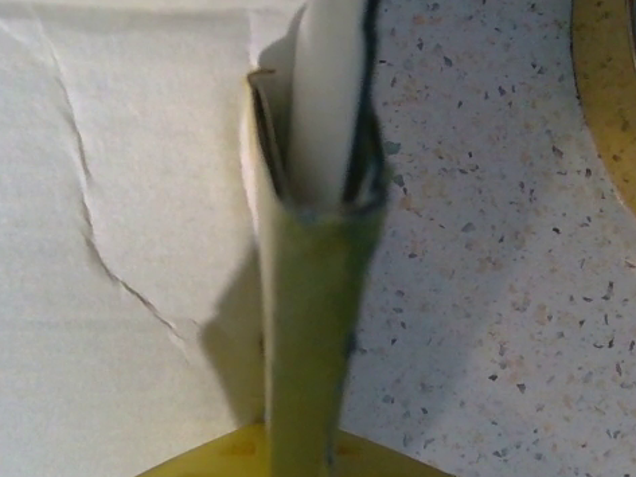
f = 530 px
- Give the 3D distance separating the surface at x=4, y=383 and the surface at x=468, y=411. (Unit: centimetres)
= 11.5
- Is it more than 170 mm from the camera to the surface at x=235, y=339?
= No.
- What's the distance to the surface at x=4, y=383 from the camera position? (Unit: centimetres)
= 11.6
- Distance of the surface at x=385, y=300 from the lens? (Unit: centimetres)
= 13.8
